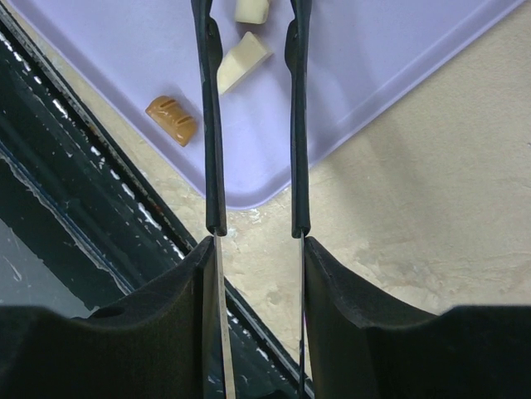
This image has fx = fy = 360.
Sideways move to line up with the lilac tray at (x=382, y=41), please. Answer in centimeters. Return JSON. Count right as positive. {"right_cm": 6.8}
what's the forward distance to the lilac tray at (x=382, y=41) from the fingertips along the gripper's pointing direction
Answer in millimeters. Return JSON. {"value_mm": 114}
